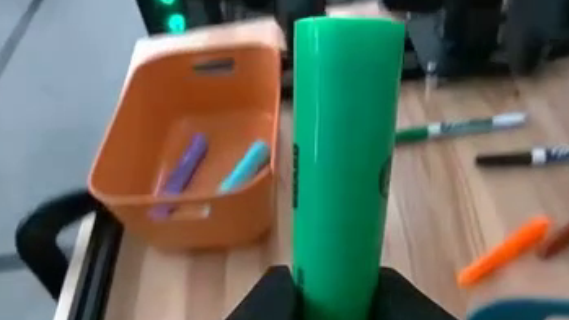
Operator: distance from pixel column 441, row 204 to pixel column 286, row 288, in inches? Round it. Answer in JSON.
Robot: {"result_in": 15}
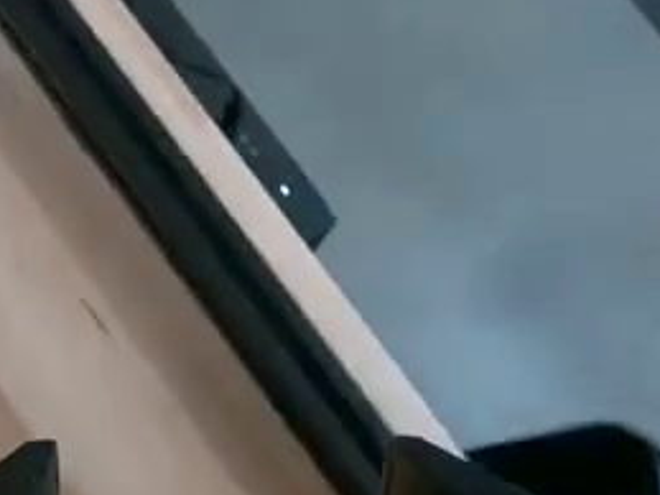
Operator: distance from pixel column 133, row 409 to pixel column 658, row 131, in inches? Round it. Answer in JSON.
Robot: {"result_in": 58}
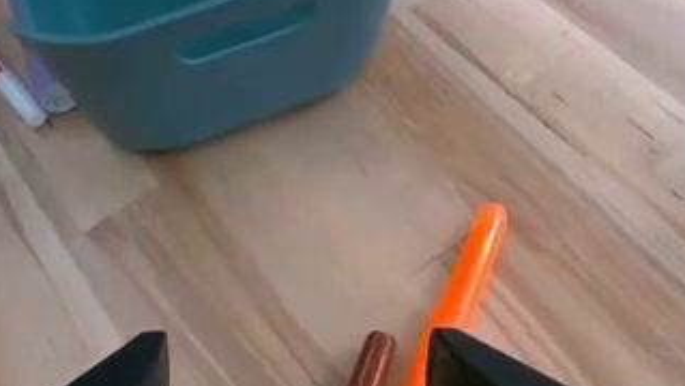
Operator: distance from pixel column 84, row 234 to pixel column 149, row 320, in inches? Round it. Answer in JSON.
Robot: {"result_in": 2}
